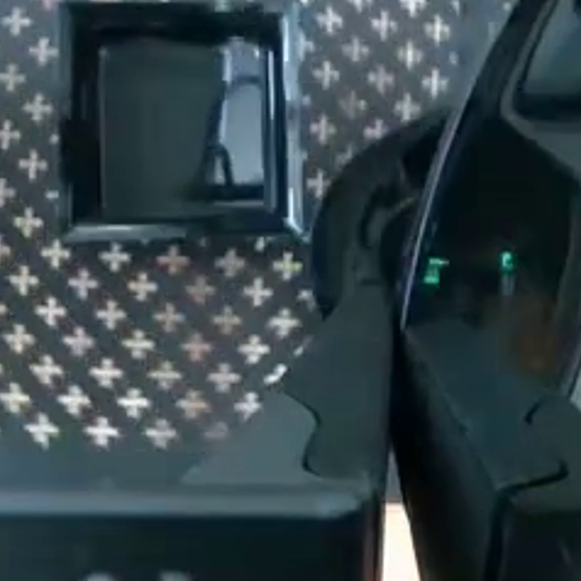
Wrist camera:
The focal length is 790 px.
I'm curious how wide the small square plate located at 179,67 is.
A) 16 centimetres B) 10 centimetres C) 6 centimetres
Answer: C
